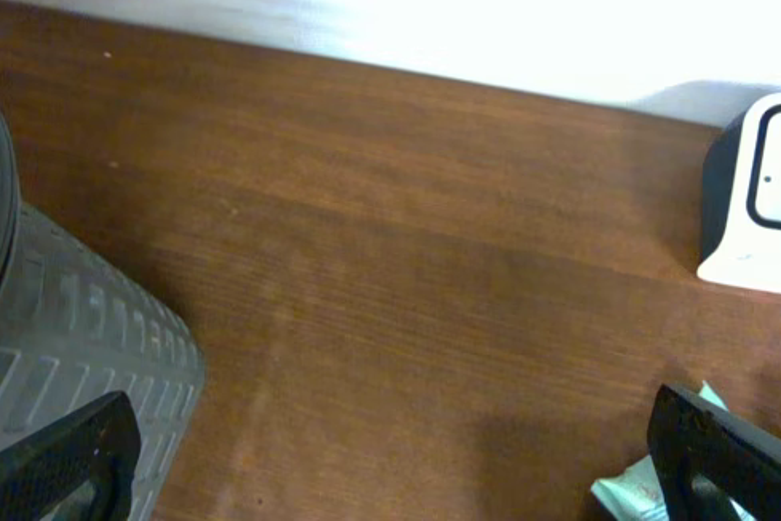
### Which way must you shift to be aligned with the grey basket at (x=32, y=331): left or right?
left

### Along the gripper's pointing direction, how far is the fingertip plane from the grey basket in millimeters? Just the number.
79

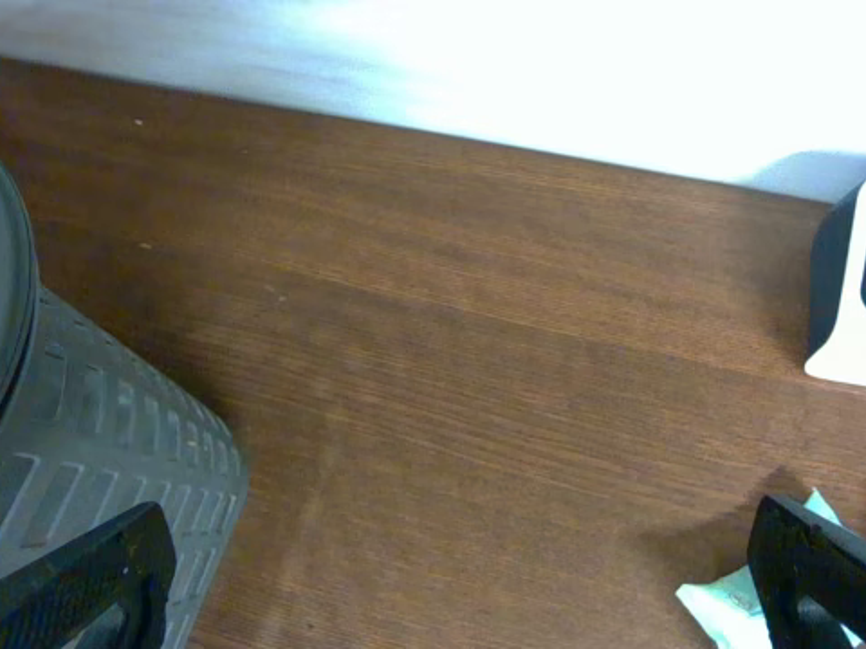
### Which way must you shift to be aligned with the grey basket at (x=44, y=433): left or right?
left

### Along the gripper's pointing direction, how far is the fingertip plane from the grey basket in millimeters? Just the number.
76

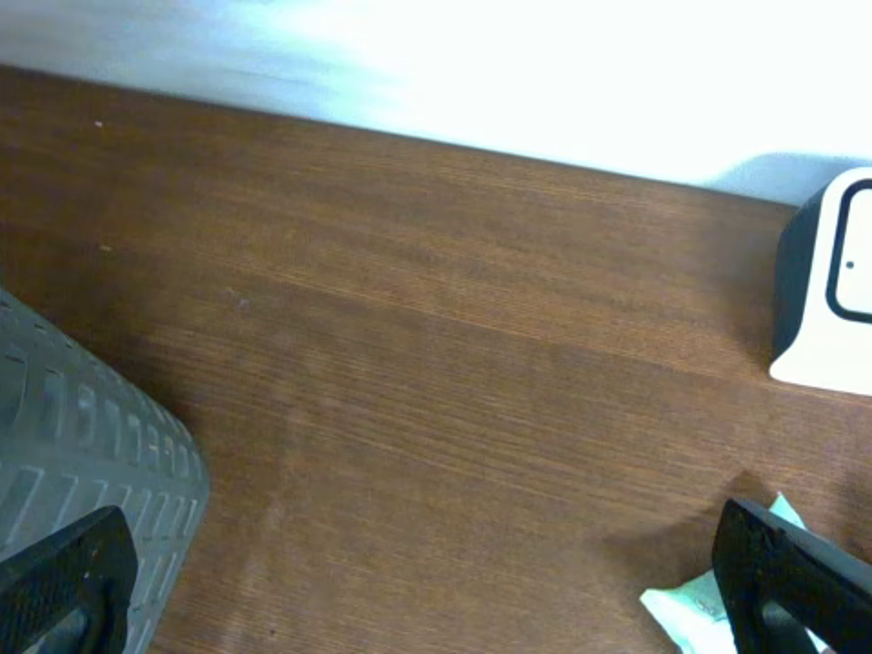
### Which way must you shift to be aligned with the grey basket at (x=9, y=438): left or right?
left

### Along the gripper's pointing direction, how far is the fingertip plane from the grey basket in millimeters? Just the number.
78

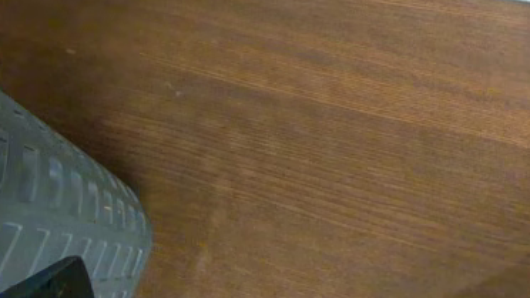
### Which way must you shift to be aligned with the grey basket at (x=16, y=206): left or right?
left

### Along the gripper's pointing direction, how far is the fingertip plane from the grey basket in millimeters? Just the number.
92

